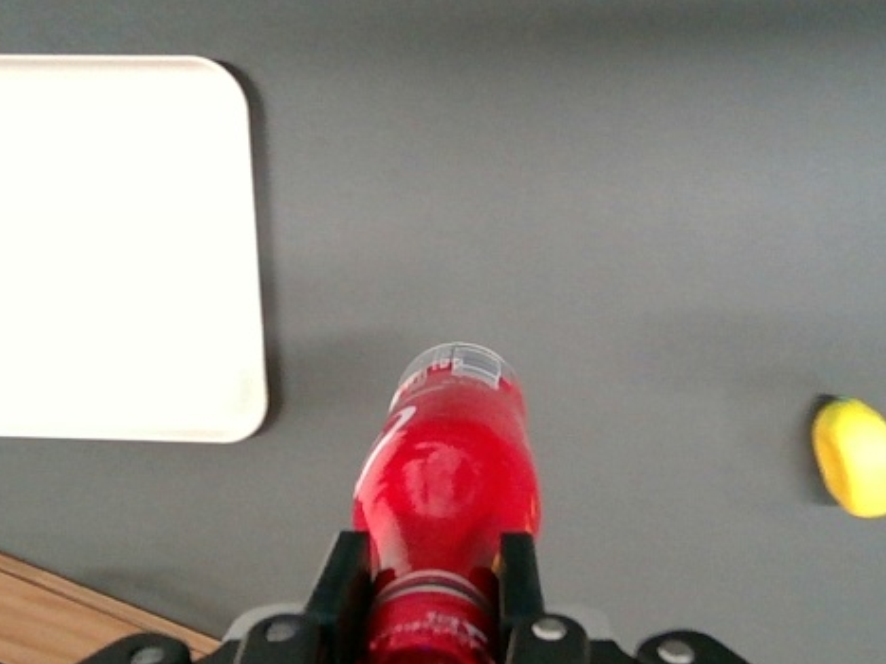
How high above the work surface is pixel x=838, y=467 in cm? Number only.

3.5

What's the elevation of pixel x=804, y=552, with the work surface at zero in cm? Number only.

0.0

